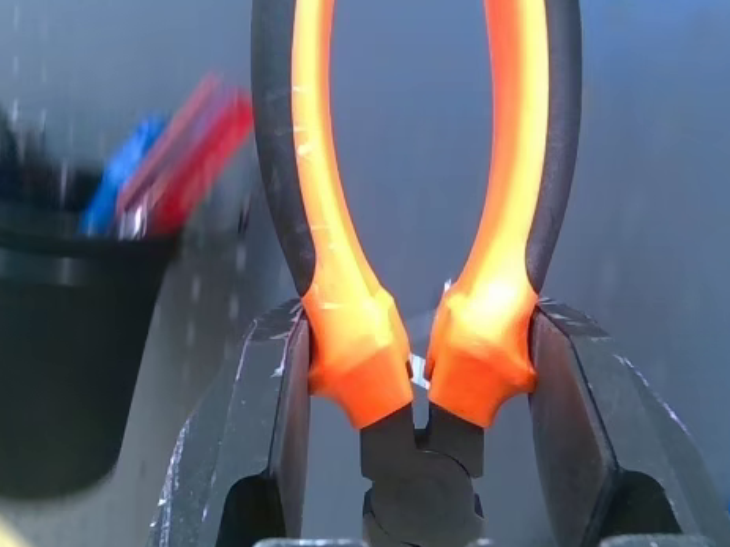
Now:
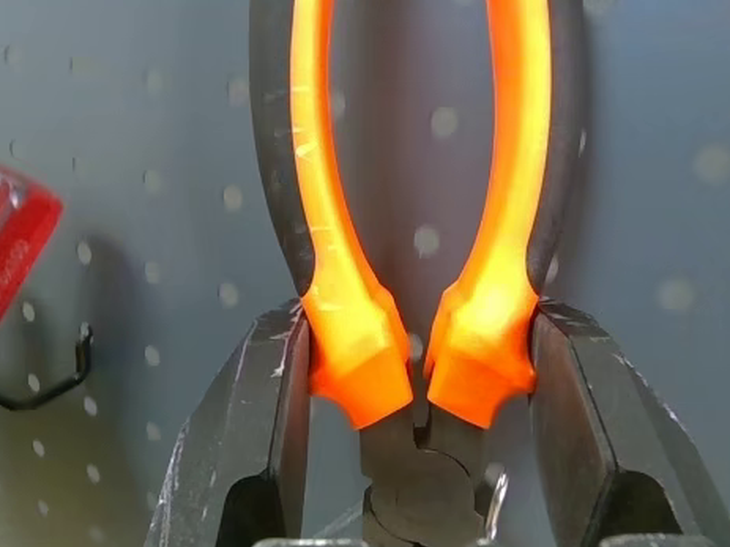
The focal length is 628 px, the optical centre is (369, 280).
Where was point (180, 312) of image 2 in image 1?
hidden
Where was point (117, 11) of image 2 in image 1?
hidden
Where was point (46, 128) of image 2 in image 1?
[241, 71]
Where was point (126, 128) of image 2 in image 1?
hidden
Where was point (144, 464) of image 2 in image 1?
[270, 310]
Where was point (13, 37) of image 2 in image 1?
[229, 8]
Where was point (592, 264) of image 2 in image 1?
[585, 189]
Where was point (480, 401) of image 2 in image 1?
moved
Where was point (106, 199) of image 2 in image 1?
hidden
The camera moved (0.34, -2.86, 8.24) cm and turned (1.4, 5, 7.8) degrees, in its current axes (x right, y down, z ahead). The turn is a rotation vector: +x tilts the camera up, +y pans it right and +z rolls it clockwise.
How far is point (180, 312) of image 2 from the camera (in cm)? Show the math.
In image 1: hidden, so can't triangulate
Estimated depth ~ 16.8 cm
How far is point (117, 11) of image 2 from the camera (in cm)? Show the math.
In image 1: hidden, so can't triangulate
Estimated depth ~ 15.3 cm
